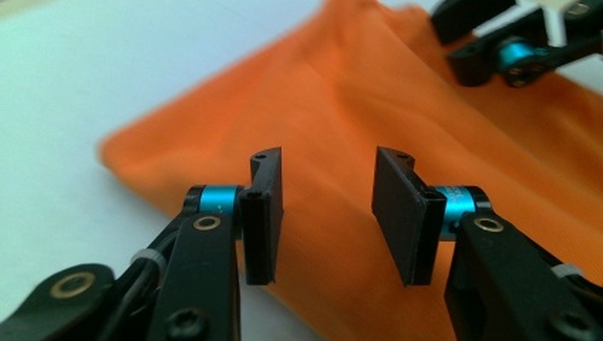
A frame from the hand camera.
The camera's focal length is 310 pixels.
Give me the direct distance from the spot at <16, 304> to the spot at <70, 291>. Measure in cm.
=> 10.7 centimeters
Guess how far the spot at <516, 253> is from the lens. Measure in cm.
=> 6.2 centimeters
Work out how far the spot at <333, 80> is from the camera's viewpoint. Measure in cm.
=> 18.8 centimeters
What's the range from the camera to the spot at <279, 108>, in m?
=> 0.171 meters
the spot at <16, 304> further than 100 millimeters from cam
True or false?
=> true
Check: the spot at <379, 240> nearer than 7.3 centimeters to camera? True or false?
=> false
